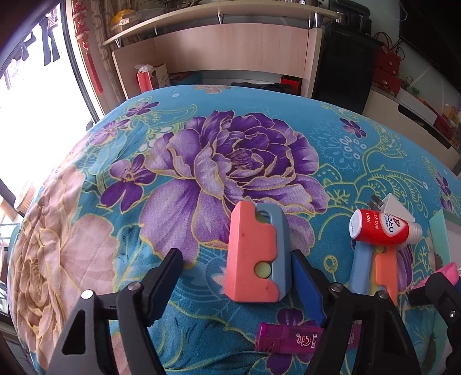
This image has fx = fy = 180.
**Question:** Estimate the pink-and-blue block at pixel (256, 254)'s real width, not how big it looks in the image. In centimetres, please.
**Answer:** 4.1cm

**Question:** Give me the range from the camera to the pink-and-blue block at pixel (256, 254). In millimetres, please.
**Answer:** 103mm

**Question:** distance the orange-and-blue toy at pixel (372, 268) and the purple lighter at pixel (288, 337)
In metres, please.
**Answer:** 0.078m

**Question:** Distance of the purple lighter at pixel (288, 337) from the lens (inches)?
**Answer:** 3.1in

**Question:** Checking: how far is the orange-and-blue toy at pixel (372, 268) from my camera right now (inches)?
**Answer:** 3.7in

